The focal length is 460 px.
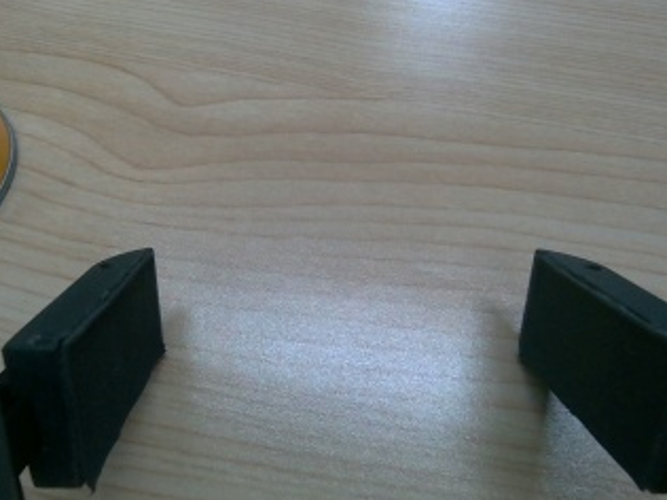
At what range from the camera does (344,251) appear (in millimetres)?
114

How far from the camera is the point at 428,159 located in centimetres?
12.9

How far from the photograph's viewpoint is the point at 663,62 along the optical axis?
0.503ft

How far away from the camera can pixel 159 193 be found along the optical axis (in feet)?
0.39

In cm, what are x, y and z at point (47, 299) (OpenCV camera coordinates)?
(-6.7, 1.2, 10.3)

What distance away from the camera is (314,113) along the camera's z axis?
0.14 metres

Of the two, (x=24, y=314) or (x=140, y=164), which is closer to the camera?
(x=24, y=314)

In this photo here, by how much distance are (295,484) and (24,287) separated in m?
0.08

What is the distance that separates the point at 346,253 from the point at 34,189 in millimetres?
85

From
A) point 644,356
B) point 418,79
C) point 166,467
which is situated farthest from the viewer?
point 418,79

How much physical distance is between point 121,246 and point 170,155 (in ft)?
0.10

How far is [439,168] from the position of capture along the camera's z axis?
0.13 metres

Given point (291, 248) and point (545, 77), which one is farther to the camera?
point (545, 77)

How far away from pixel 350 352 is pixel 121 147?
3.34 inches

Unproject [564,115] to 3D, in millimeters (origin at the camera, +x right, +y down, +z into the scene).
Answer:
(68, -40, 140)

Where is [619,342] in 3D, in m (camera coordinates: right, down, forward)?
(0.041, 0.013, 0.069)

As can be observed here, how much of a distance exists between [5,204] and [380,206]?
0.10 meters

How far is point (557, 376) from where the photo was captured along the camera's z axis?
83 mm

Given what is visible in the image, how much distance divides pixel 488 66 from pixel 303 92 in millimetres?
59

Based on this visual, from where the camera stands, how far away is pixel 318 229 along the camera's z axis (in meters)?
0.12

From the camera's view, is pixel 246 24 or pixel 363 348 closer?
pixel 363 348

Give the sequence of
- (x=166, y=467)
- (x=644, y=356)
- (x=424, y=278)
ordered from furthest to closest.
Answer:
1. (x=424, y=278)
2. (x=166, y=467)
3. (x=644, y=356)

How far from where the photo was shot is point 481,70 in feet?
0.48
